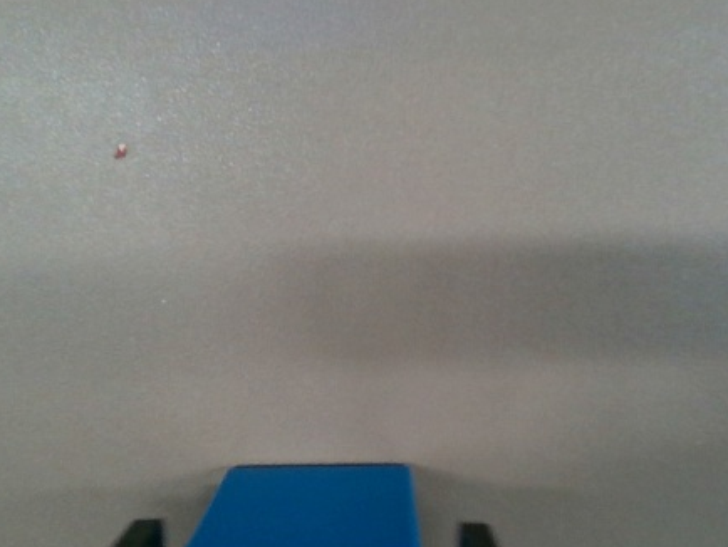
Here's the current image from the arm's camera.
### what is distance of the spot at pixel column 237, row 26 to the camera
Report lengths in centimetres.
16.3

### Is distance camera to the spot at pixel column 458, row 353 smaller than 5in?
no

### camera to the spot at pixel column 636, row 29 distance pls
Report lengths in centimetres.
16.1

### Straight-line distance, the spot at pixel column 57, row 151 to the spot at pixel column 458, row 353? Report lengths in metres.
0.116

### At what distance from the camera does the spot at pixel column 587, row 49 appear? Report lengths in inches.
6.4

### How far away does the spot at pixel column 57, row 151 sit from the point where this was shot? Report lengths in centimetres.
16.7

